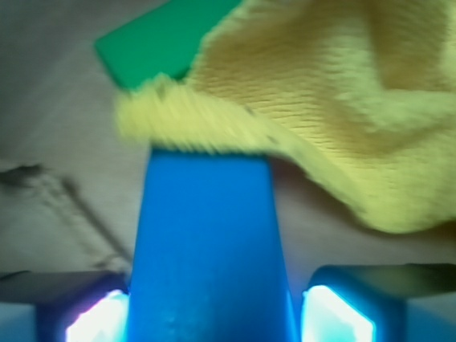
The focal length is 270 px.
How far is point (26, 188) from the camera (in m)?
0.076
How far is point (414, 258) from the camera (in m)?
0.068
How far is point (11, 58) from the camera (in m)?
0.084
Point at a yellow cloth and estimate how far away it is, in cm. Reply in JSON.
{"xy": [359, 90], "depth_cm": 6.3}
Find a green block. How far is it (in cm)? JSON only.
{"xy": [159, 42], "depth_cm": 7.9}
